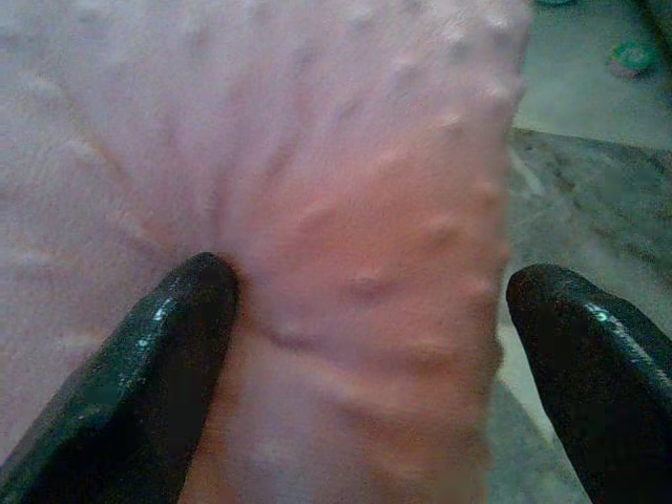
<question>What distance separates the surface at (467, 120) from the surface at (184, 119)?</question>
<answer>The estimated distance from the surface at (184, 119) to the surface at (467, 120) is 6.6 cm.</answer>
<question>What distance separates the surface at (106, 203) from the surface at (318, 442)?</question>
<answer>The estimated distance from the surface at (318, 442) to the surface at (106, 203) is 6.9 cm.</answer>
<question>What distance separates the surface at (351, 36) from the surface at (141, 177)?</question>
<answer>The estimated distance from the surface at (141, 177) to the surface at (351, 36) is 5.9 cm.</answer>
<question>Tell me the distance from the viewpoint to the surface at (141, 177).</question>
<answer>The camera depth at the surface at (141, 177) is 9.7 cm.</answer>
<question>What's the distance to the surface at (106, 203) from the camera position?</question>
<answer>In camera coordinates, the surface at (106, 203) has a depth of 9.5 cm.</answer>
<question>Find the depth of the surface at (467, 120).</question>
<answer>The depth of the surface at (467, 120) is 10.2 cm.</answer>
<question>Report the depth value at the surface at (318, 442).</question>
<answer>The surface at (318, 442) appears at a camera distance of 8.7 cm.</answer>
